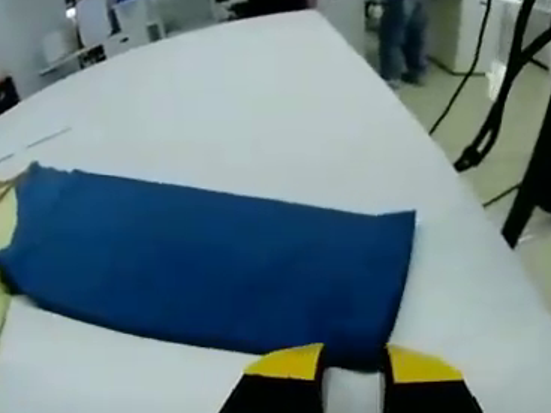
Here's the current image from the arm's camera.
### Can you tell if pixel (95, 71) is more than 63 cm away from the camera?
Yes

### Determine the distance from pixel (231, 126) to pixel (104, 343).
22.1 cm

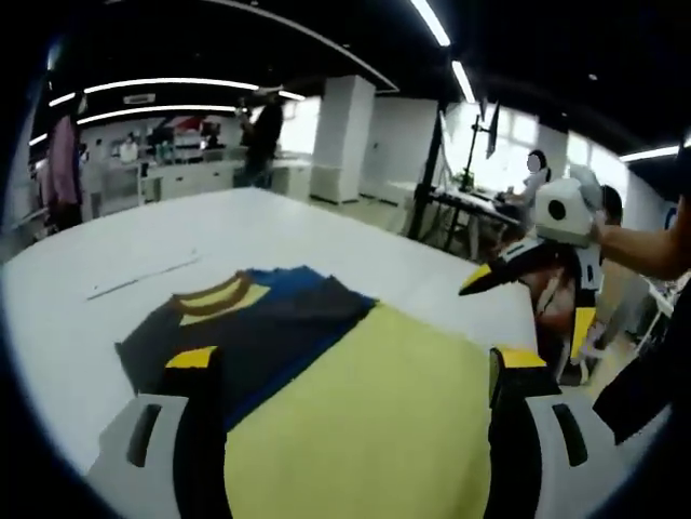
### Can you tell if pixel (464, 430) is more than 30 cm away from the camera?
No

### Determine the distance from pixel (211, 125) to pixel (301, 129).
218.0 cm

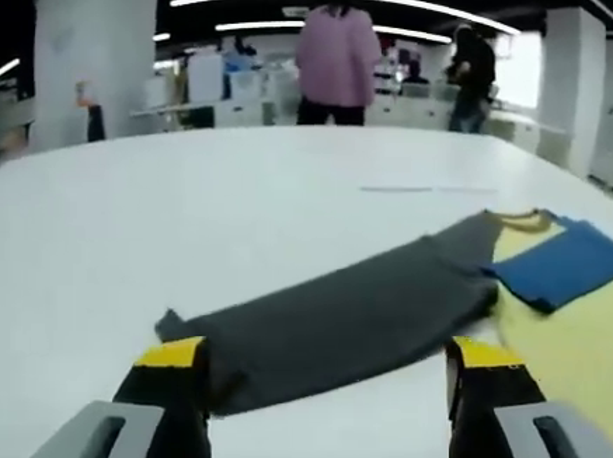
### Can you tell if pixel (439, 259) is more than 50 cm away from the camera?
No

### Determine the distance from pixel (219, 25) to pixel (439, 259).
611.2 cm

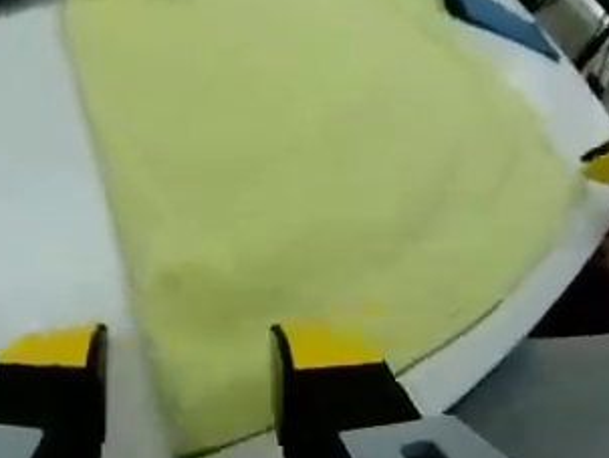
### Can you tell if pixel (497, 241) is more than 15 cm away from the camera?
Yes

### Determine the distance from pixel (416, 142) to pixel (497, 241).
7.9 cm

